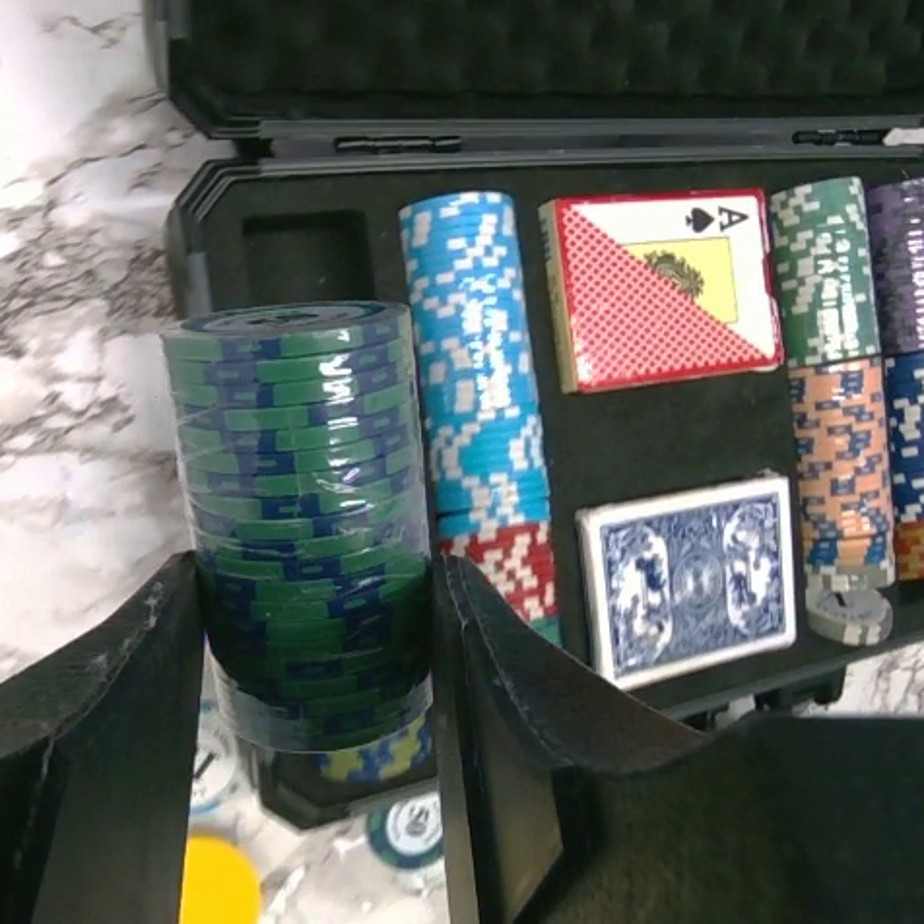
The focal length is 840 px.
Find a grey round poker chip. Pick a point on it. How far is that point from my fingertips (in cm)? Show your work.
Where the fingertips would meet: at (325, 574), depth ≈ 14.9 cm
Grey round poker chip: at (847, 618), depth ≈ 33.2 cm
Forward = object depth − fingertip depth = 33.2 − 14.9 = 18.3 cm
Right of the fingertips ≈ 19.8 cm
Down from the fingertips ≈ 4.1 cm
Total distance = √(forward² + right² + down²) = √(18.3² + 19.8² + 4.1²) = 27.3 cm
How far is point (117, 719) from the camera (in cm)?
7.8
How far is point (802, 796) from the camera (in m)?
0.032
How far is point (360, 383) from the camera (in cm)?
12.2
